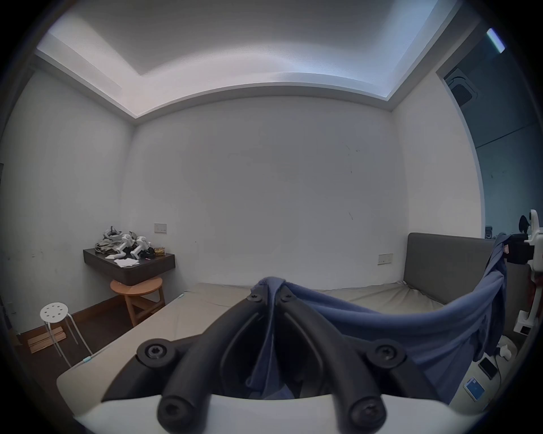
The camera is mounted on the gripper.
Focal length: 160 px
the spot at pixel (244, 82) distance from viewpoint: 1.27 m.
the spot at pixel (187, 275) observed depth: 1.36 m.
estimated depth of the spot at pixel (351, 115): 1.28 m.
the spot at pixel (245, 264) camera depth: 1.32 m.
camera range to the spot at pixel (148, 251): 1.13 m.
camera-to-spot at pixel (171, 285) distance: 1.37 m.
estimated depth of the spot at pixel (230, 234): 1.33 m.
